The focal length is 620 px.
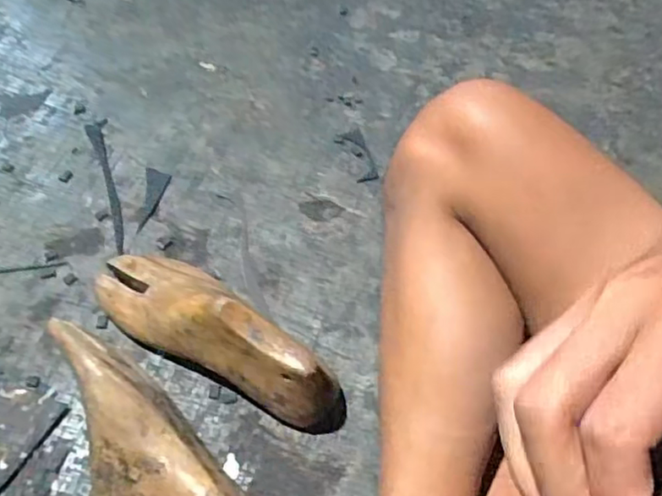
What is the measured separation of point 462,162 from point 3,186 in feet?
1.63

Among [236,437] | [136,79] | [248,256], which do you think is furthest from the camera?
[136,79]

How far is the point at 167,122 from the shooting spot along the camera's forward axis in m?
0.70

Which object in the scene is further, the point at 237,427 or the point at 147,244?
the point at 147,244

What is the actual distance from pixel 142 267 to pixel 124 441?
0.18 m

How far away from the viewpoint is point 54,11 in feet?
2.68

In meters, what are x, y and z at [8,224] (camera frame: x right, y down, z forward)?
(-0.324, -0.024, 0.631)

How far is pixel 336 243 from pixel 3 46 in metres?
0.50

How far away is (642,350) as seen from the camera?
178 mm

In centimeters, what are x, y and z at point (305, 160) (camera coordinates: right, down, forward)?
(-2.8, -9.6, 68.2)

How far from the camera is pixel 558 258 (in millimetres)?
395

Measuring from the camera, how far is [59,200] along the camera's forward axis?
0.65m

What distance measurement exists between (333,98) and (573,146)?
0.39 m

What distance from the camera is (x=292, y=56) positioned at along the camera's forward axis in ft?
2.53

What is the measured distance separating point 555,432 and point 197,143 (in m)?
0.58

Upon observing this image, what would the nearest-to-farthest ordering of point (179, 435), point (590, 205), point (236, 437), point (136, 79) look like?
point (590, 205)
point (179, 435)
point (236, 437)
point (136, 79)

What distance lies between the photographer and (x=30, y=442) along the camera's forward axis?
50.1 centimetres

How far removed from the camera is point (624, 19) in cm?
80.9

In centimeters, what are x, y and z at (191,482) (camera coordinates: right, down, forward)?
(-9.7, 16.3, 43.7)

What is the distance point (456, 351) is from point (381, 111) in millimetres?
398

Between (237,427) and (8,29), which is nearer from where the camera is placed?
(237,427)

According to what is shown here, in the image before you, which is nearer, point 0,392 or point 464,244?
point 464,244

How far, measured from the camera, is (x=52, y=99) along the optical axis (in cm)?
72.9
